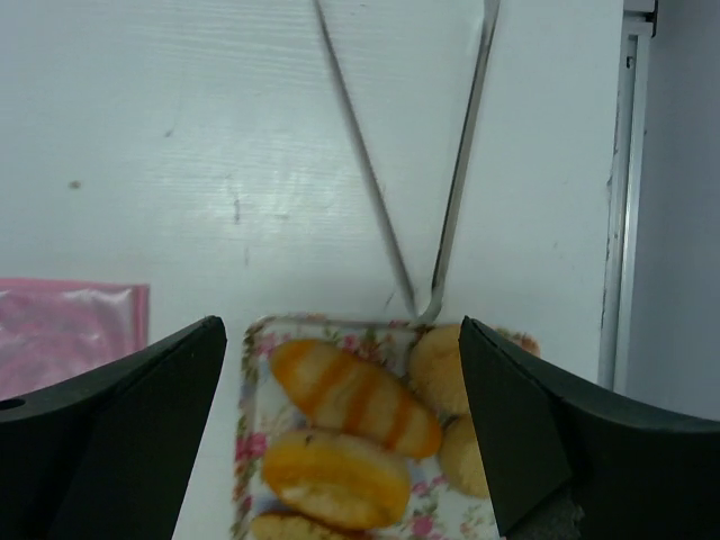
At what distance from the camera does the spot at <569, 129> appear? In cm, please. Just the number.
32.8

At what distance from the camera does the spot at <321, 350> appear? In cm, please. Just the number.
29.9

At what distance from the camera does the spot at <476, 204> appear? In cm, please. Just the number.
32.7

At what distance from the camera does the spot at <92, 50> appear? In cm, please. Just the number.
30.1

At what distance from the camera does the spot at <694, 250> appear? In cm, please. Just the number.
32.7

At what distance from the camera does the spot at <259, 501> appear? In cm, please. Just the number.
32.6

